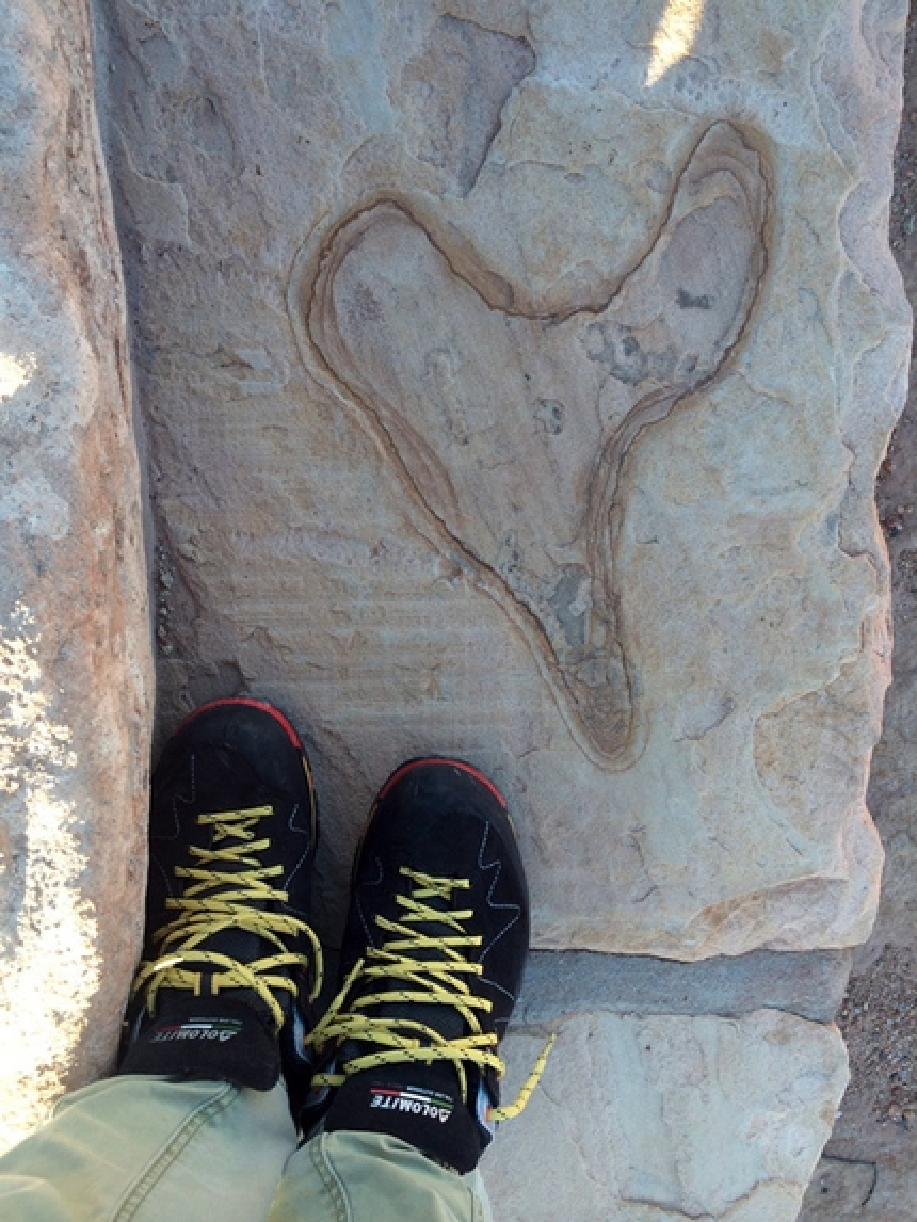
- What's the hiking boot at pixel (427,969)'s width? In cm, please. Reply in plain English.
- The breadth of the hiking boot at pixel (427,969) is about 12 centimetres.
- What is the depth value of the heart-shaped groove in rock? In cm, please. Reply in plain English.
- The distance from the camera to the heart-shaped groove in rock is 108 centimetres.
